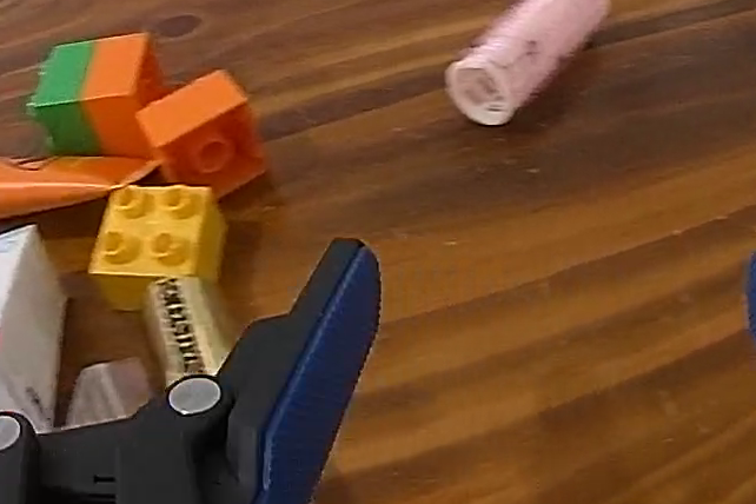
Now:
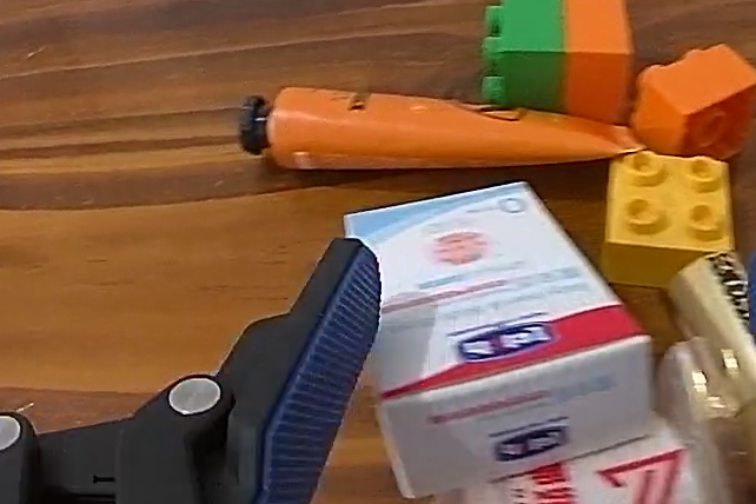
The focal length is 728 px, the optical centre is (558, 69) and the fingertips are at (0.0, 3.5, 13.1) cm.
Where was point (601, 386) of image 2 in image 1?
out of view
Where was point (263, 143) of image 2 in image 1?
out of view
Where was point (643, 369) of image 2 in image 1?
[21, 380]
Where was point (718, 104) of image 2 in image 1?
[201, 131]
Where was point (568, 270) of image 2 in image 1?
out of view
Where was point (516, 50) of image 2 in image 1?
[44, 104]
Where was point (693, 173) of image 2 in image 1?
[166, 202]
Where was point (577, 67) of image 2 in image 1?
[96, 113]
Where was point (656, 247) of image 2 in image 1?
[124, 275]
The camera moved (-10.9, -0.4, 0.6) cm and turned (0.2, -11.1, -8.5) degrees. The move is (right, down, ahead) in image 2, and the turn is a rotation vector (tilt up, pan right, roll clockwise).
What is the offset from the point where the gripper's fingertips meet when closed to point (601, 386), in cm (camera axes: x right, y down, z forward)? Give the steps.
Same point in image 1: out of view, so can't triangulate
Depth ≈ 11.1 cm
Right of the camera ≈ 0.7 cm
Down from the camera ≈ 5.2 cm
From the fingertips = (right, down, depth) - fingertips = (0.7, 5.2, 11.1) - (0.0, 3.5, 13.1) = (0.7, 1.7, -2.0) cm
If I closed now, would that point be between the fingertips? maybe
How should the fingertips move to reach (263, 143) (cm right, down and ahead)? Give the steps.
Same point in image 1: out of view, so can't triangulate
Depth ≈ 19.6 cm
Right of the camera ≈ -8.5 cm
Down from the camera ≈ 2.1 cm
From the fingertips = (right, down, depth) - fingertips = (-8.5, 2.1, 19.6) - (0.0, 3.5, 13.1) = (-8.5, -1.4, 6.5) cm
If I closed now, would that point be between the fingertips? no
